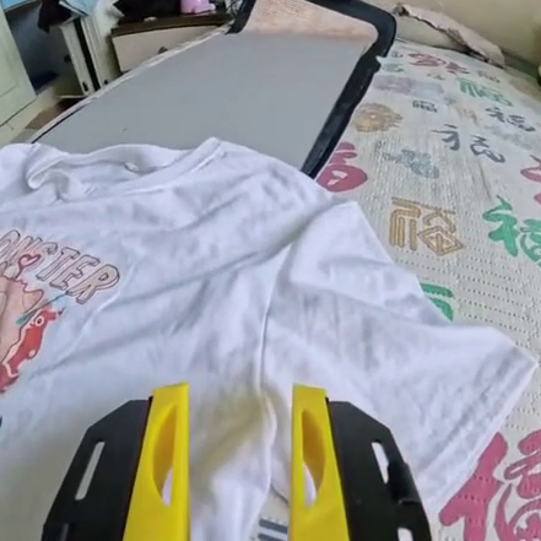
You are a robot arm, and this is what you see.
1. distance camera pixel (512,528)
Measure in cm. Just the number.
18.5
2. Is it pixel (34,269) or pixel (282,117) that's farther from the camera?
pixel (282,117)
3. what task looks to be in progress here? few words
folding or laying out clothing
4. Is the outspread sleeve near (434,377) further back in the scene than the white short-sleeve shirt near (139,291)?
nope
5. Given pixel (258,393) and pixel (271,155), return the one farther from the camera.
pixel (271,155)
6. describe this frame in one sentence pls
A two-fingered gripper is over a T-shirt with a cartoon print, laid out by a grey board with a black edge on a bedspread covered in colourful Chinese characters.
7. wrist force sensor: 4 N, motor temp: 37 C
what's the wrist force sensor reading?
The wrist force sensor reads 4 N.
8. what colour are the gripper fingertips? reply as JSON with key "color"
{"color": "yellow"}
